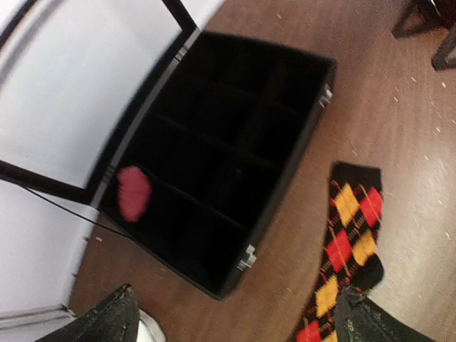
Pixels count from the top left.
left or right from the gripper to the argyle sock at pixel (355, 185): right
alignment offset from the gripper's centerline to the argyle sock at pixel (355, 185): right by 16.9 cm, then down by 5.1 cm
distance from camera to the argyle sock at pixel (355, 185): 31.2 cm
